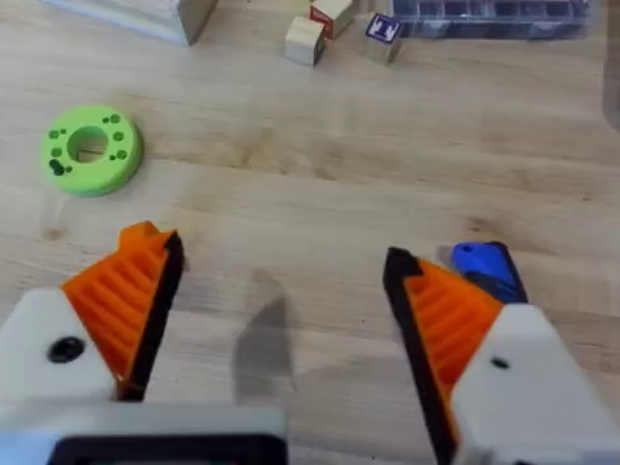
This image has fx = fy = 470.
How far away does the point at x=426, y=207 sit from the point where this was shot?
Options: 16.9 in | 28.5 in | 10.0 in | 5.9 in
16.9 in

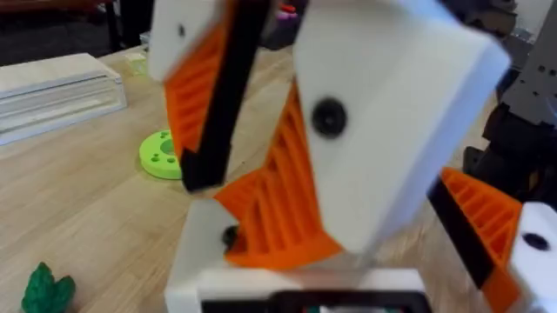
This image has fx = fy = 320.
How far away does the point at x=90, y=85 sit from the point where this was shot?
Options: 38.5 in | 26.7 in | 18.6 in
18.6 in

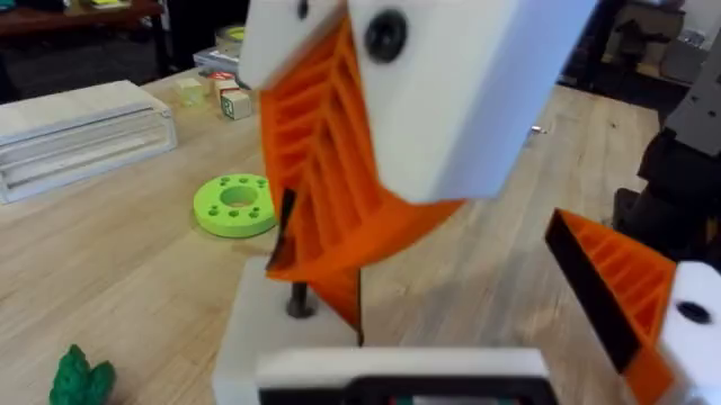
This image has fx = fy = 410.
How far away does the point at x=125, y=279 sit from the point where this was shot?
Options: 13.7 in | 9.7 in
13.7 in

